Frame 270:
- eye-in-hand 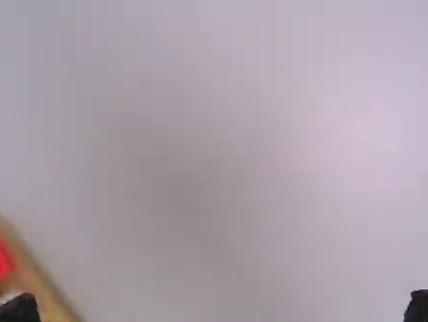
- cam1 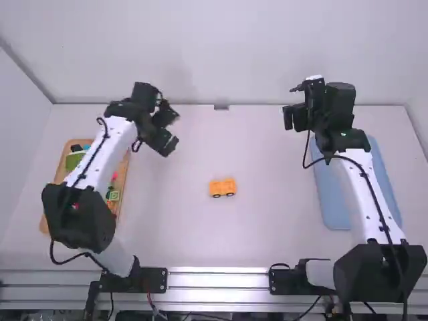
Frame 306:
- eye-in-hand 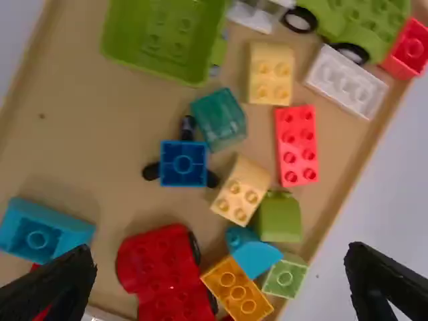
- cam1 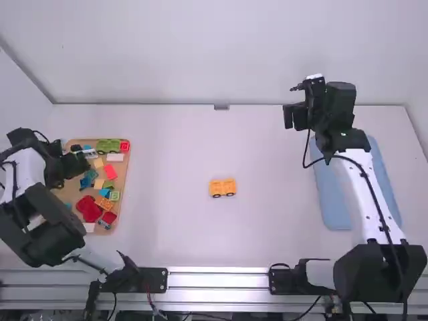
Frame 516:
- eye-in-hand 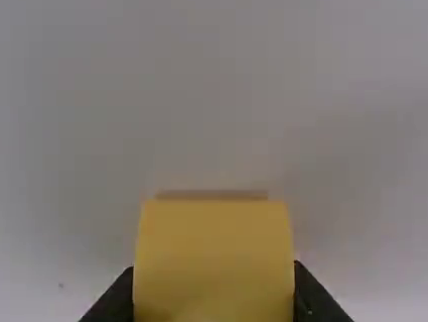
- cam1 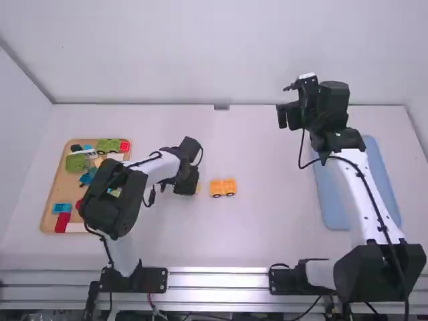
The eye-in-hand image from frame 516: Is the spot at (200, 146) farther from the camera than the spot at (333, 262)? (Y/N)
N

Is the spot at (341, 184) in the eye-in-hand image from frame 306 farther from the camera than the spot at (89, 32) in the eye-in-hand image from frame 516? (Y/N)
Y

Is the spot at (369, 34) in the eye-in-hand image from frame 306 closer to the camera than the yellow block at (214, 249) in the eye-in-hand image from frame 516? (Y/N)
N

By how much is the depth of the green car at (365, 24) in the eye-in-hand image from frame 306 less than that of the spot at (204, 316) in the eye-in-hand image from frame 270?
10.5 centimeters

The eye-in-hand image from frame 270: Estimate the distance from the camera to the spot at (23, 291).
30.5 centimeters

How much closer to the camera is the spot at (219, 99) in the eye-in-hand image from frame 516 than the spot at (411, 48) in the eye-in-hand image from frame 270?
17.4 centimeters

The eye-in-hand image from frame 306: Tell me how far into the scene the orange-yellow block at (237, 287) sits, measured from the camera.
21.4 centimeters

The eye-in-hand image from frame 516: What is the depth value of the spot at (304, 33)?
7.3 centimeters

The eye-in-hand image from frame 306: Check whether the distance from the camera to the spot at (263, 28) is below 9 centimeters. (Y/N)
N

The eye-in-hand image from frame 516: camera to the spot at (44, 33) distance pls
7.0 centimeters

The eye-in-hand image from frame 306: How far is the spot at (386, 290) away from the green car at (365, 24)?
18.7 centimeters

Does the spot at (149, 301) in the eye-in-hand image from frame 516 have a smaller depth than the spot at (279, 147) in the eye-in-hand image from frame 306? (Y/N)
Y

